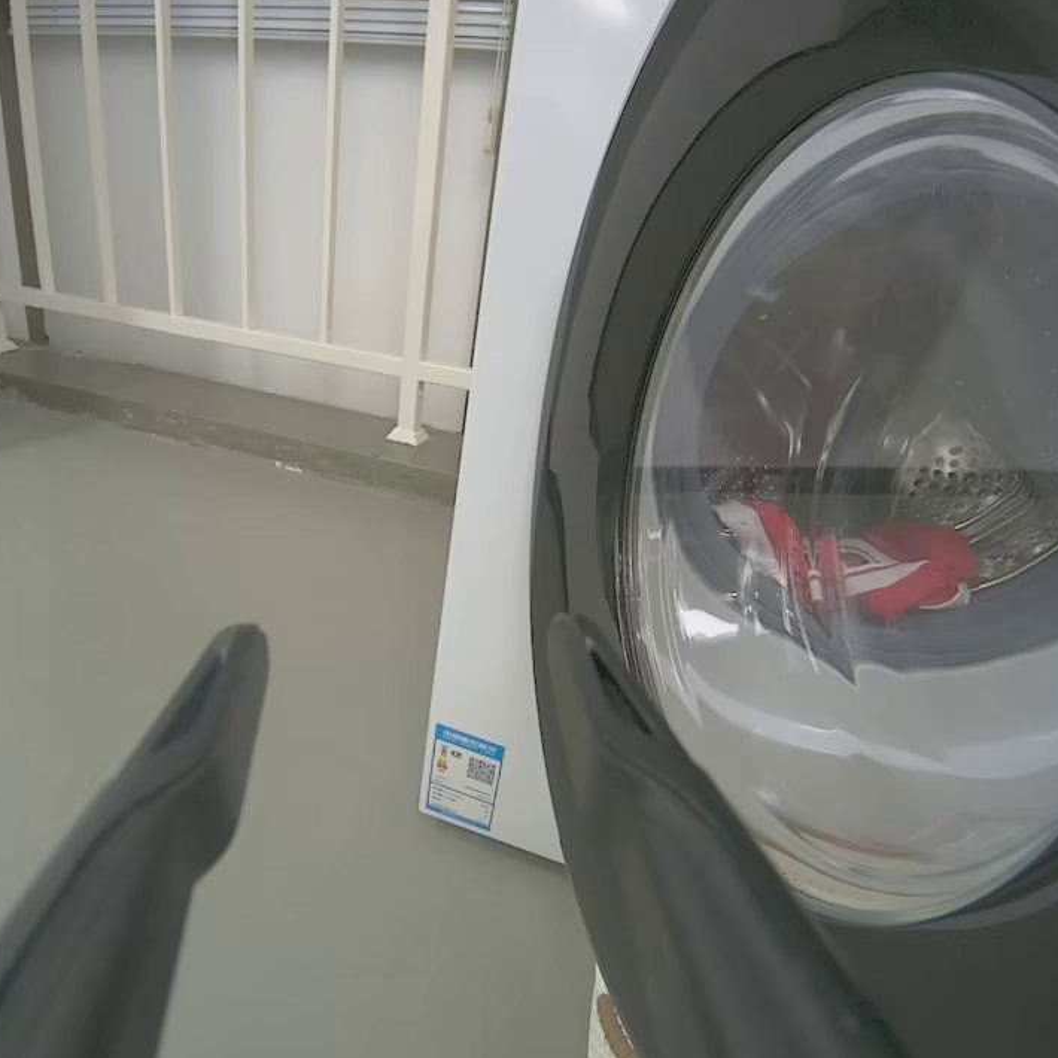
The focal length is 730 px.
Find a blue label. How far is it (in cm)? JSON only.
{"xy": [462, 775], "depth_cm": 59.3}
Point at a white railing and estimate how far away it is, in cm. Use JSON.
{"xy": [246, 216], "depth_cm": 113.2}
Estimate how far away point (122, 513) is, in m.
1.034
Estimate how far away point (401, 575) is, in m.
0.985
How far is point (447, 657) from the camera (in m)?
0.545
